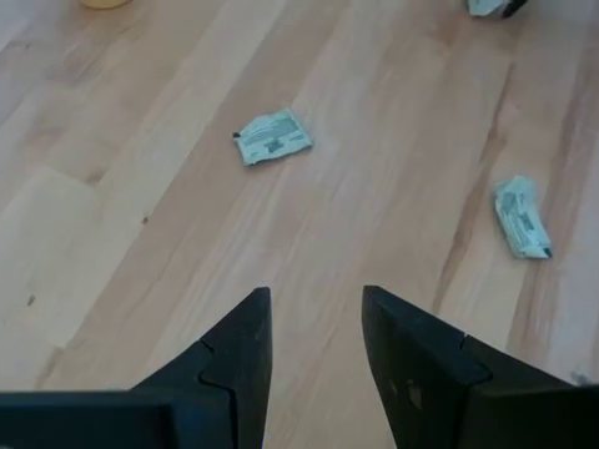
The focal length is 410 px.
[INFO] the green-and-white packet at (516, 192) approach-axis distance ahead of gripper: 163 mm
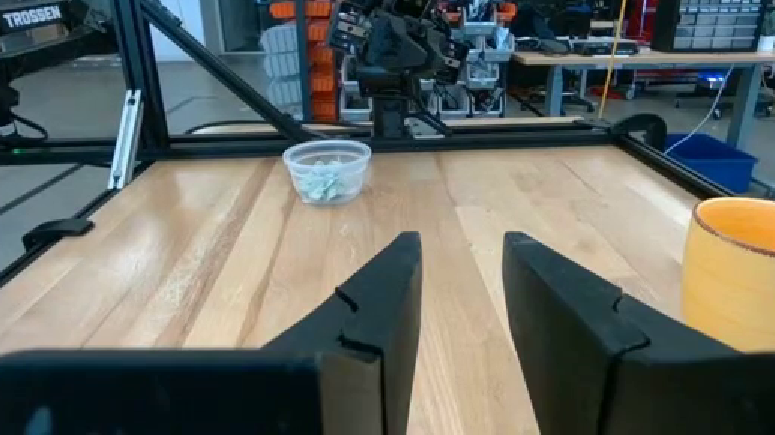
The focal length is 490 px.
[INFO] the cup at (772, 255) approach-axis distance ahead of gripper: 136 mm
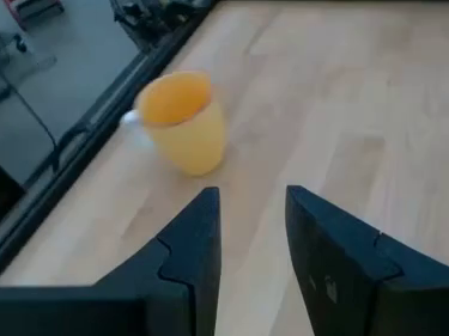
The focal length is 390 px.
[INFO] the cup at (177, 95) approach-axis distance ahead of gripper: 327 mm
